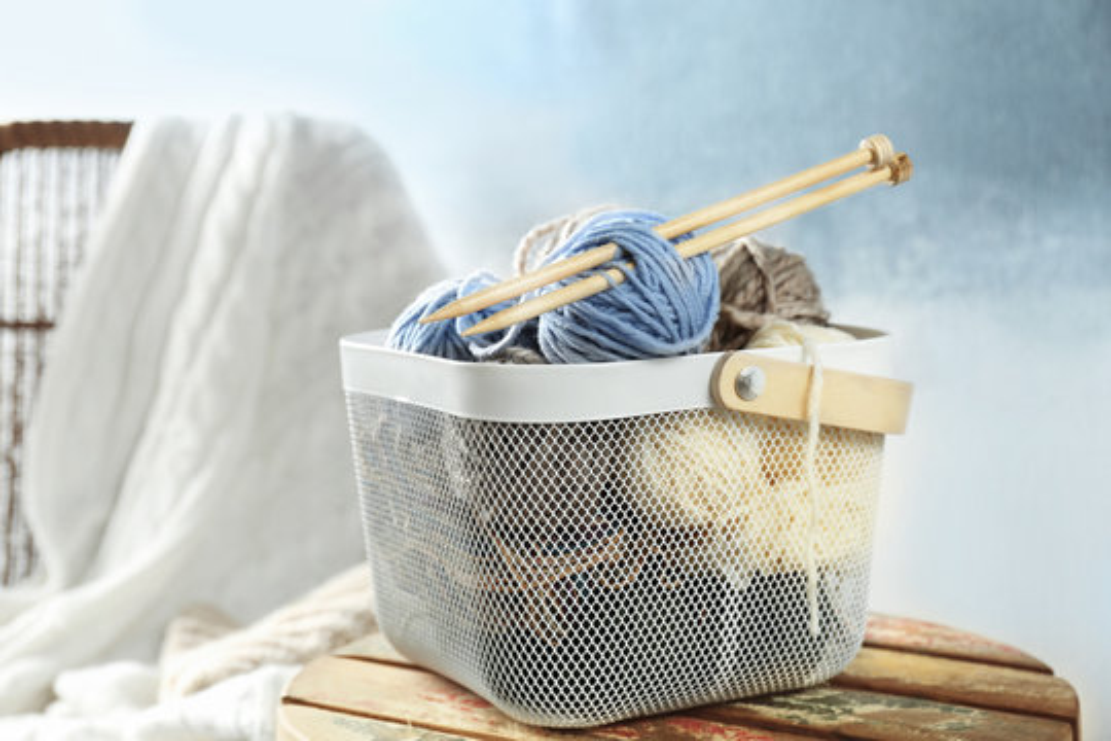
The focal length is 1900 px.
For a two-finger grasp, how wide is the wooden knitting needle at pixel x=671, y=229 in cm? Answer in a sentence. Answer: A grasp on the wooden knitting needle at pixel x=671, y=229 requires a jaw opening of about 0.7 cm.
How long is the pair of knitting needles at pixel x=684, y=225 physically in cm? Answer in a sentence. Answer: End to end, the pair of knitting needles at pixel x=684, y=225 spans about 27.2 cm.
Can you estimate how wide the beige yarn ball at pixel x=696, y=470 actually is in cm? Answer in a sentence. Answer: For the beige yarn ball at pixel x=696, y=470, the width is 7.0 cm.
